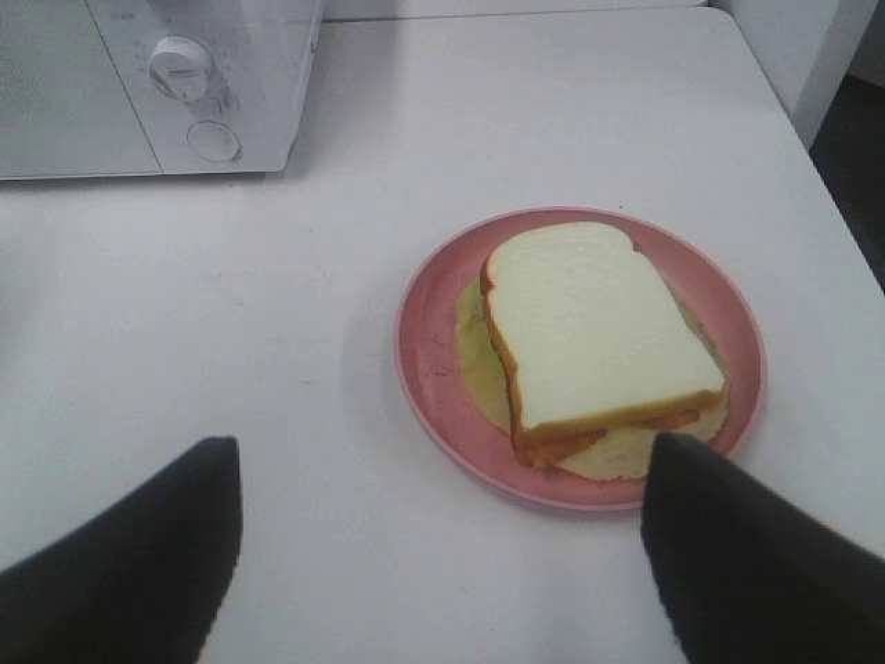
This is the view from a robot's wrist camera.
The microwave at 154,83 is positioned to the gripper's left.
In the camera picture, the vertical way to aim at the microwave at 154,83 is up.
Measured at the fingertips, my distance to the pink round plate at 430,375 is 11.5 inches.
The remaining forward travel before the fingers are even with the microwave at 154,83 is 15.1 inches.
